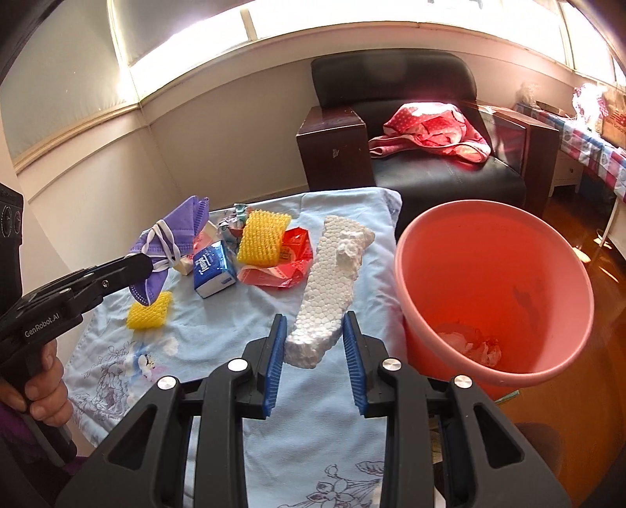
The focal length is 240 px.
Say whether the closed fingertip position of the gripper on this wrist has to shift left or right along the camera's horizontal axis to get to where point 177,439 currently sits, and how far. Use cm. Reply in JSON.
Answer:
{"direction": "left", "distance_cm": 4.2}

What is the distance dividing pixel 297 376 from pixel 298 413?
0.03 meters

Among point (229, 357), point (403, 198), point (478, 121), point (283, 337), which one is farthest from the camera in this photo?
point (478, 121)

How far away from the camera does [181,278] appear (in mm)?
335

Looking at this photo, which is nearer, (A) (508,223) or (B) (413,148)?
(A) (508,223)

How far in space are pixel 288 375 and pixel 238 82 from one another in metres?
1.31

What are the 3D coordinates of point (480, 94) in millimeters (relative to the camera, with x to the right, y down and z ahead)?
(1015, -996, 943)

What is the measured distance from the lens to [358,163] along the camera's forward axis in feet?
1.94

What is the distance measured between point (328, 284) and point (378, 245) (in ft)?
0.51

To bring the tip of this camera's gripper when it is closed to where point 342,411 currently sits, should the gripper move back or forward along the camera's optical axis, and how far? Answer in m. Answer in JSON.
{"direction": "forward", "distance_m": 0.025}

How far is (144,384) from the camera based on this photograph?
20.1 cm

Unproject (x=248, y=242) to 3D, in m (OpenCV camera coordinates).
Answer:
(-0.083, -0.020, 0.298)

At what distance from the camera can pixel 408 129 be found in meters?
0.74

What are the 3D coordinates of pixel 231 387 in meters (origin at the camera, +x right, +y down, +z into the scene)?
(-0.027, 0.042, 0.067)

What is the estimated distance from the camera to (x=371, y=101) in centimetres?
87.4

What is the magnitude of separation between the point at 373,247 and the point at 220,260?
19.1cm

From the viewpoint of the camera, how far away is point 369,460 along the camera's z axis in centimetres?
11.6

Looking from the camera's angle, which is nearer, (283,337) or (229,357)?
(283,337)

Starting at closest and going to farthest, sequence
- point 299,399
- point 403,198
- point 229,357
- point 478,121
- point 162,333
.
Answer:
1. point 299,399
2. point 229,357
3. point 162,333
4. point 403,198
5. point 478,121

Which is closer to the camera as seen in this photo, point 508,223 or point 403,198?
point 508,223

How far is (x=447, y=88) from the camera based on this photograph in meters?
0.79

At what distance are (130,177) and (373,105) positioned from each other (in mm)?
1256

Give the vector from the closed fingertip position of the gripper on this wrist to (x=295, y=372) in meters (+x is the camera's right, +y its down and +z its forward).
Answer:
(-0.016, 0.062, 0.061)

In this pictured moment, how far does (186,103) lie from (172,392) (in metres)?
1.45

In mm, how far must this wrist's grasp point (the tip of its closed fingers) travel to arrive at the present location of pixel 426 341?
84

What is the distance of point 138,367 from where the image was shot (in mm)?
220

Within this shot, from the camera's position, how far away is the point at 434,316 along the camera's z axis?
0.33m
